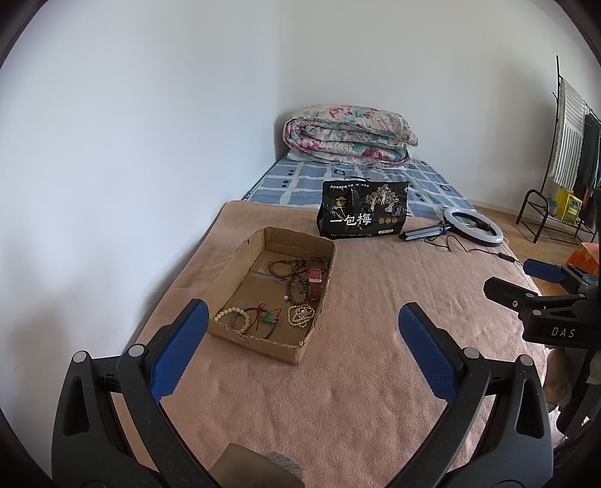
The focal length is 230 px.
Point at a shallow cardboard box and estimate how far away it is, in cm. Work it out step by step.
Position in the image: (245, 283)
Opposite edges: (222, 270), (322, 306)
Span in pixels = sqrt((322 - 222)^2 + (306 - 270)^2) = 106 px
Actual span ≈ 18.9 cm
Depth = focal length * actual span / span in pixels = 230 * 18.9 / 106 = 41.0 cm
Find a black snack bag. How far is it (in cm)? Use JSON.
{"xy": [355, 209], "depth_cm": 56.4}
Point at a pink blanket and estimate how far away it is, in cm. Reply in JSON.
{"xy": [351, 412], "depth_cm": 24.1}
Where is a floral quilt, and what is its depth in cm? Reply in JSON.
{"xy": [349, 134], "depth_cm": 113.9}
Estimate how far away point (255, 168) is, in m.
0.94
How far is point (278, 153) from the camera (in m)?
1.29
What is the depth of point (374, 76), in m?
1.30
